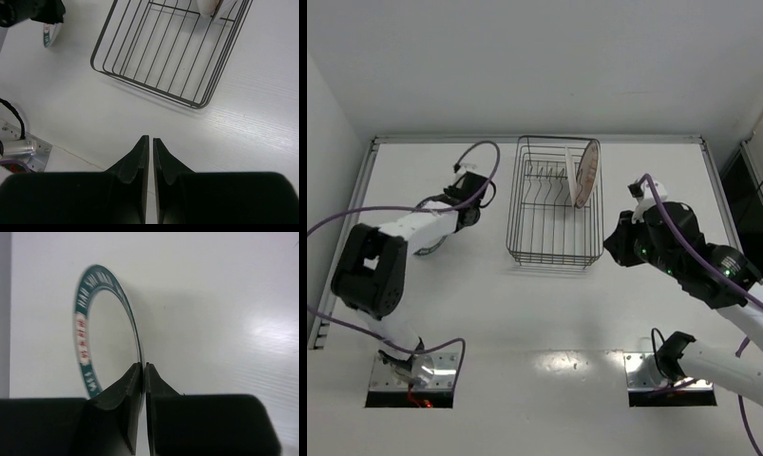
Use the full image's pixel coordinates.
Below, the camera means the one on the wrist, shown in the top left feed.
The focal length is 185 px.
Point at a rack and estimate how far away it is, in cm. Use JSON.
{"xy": [140, 70], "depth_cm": 45.6}
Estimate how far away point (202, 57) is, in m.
0.41
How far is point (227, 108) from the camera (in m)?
0.39
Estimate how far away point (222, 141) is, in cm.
38.8
